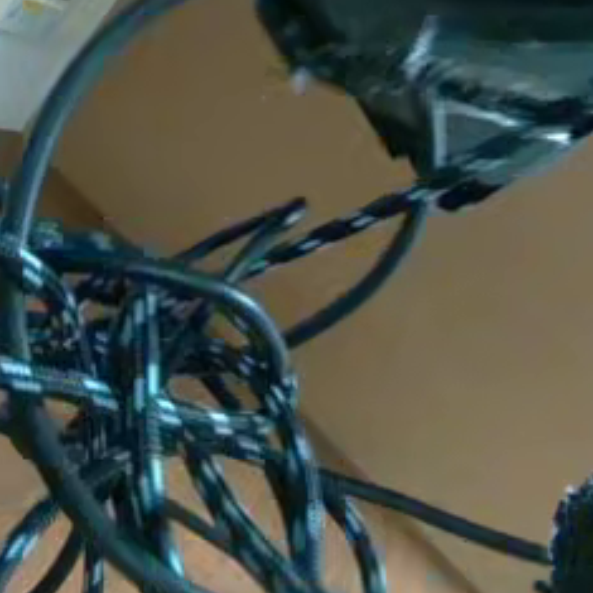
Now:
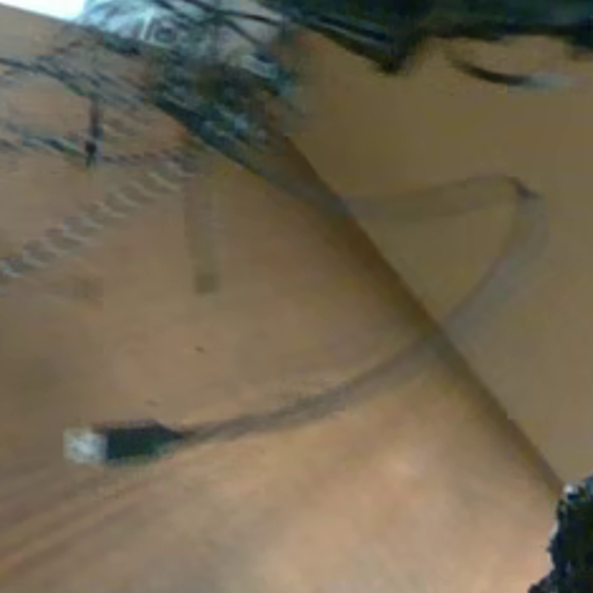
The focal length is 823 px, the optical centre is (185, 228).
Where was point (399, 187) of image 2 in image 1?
[196, 235]
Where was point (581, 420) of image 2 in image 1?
[396, 437]
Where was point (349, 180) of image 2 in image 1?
[147, 233]
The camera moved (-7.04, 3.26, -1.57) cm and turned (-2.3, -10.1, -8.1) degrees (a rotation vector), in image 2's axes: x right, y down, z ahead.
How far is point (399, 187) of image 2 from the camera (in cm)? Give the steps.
Match in image 1: (196, 235)
Lens distortion: small
Corrected for the turn = (196, 235) rotated by (2.3, 10.1, 8.1) degrees = (344, 214)
Shift in x = 344 − 399 = -55 px
Pixels from centre = 344 − 185 = 159 px
Depth = (focal length × move right − pixels from centre × move ahead) ÷ shift = (823 × (-7.04) − 159 × (-1.57)) ÷ (-55) = (-5793.92 − (-249.63)) ÷ (-55) = -5544.29 ÷ (-55) = 100.8 cm
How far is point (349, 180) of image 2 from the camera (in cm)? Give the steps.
Match in image 1: (147, 233)
Lens distortion: small
Corrected for the turn = (147, 233) rotated by (2.3, 10.1, 8.1) degrees = (294, 205)
Shift in x = 294 − 349 = -55 px
Pixels from centre = 294 − 185 = 109 px
Depth = (focal length × move right − pixels from centre × move ahead) ÷ shift = (823 × (-7.04) − 109 × (-1.57)) ÷ (-55) = (-5793.92 − (-171.13)) ÷ (-55) = -5622.79 ÷ (-55) = 102.2 cm
